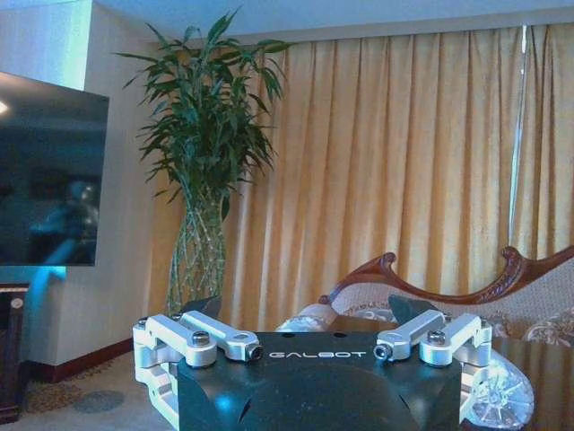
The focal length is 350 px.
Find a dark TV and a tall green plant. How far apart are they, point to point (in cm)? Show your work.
Dark TV: at (52, 125), depth: about 180.9 cm
Tall green plant: at (206, 138), depth: about 185.5 cm
Difference in the image plane: about 79.5 cm
Depth difference = 185.5 - 180.9 = 4.6 cm
Straight-line distance = sqrt(difference in the image plane^2 + depth difference^2) = sqrt(79.5^2 + 4.6^2) = 79.6 cm
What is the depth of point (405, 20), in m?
2.16
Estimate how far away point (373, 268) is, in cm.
182.4
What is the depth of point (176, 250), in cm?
191.0
